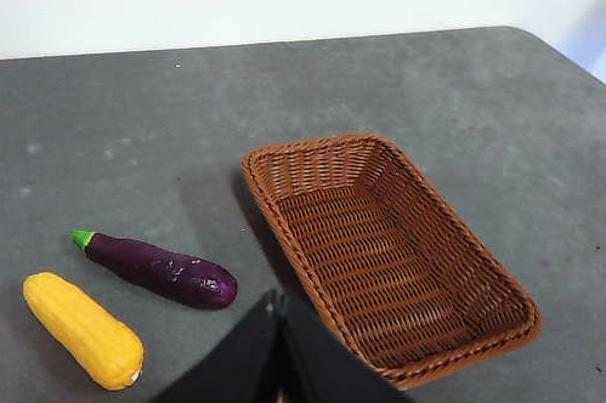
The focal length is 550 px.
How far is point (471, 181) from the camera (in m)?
0.728
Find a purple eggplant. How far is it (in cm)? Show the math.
Position in the image: (192, 281)
Endpoints: (75, 242), (234, 295)
Apparent span = √((234 − 75)² + (295 − 242)²) = 168 px
Real span ≈ 16.2 cm
Distance from the camera = focal length × real span / apparent span = 550 × 16.2 / 168 = 53.0 cm
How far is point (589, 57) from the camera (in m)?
1.372
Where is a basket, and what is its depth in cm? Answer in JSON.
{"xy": [400, 279], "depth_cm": 56.7}
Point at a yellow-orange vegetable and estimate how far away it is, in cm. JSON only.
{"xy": [106, 347], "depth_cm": 42.3}
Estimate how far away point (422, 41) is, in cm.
101.8
